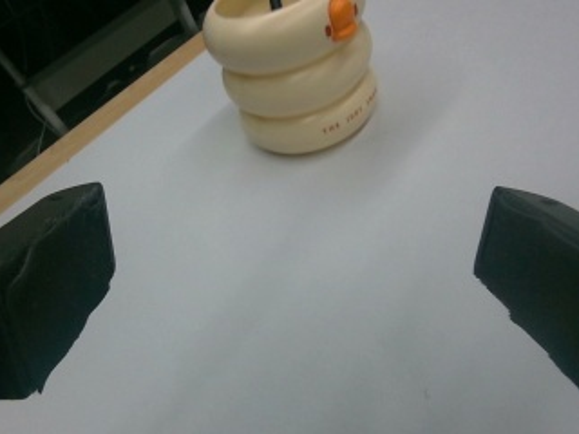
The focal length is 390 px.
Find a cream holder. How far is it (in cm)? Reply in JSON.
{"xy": [295, 76], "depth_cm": 23.1}
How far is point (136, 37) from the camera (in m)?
1.80
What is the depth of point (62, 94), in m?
1.65
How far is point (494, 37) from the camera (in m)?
0.30
